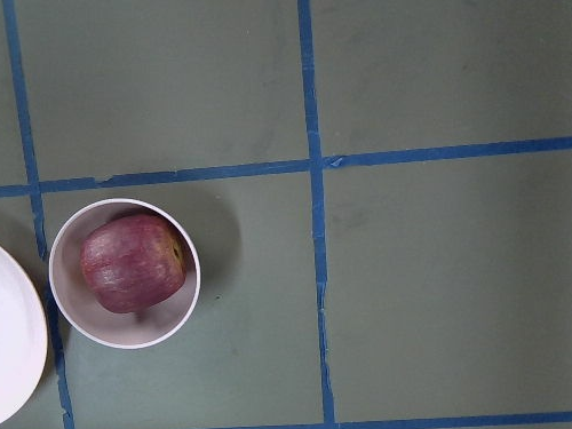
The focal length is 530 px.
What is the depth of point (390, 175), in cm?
44.1
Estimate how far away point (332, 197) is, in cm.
44.7
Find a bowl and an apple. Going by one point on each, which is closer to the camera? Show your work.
Bowl: pixel (130, 331), depth ≈ 44.0 cm
Apple: pixel (130, 259), depth ≈ 39.7 cm
Depths: 39.7 < 44.0
Closer: apple
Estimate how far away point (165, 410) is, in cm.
49.3
